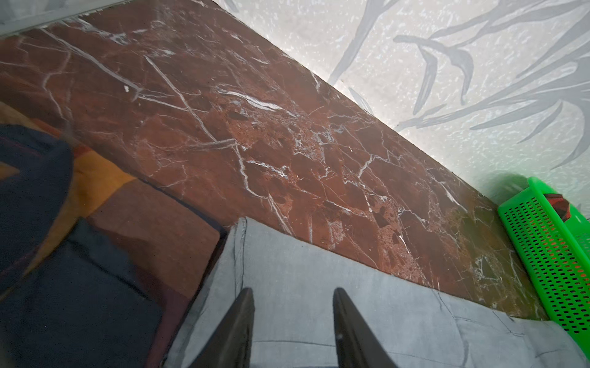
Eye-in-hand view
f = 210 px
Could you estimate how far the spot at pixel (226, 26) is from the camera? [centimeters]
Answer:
38.0 cm, roughly.
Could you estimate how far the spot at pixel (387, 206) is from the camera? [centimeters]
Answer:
34.1 cm, roughly.
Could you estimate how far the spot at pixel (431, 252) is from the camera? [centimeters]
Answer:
33.6 cm, roughly.
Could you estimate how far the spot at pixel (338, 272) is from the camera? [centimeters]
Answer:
23.1 cm, roughly.
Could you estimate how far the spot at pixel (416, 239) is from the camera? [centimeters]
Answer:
33.3 cm, roughly.
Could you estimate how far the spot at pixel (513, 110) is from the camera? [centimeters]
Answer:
44.8 cm, roughly.
